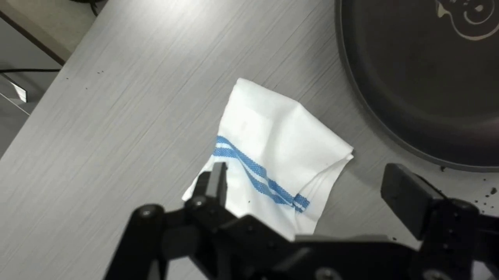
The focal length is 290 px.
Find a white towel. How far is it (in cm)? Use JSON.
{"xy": [286, 156], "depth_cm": 32.9}
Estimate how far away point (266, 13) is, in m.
0.29
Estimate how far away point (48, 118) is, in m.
0.32
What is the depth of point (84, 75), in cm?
30.9
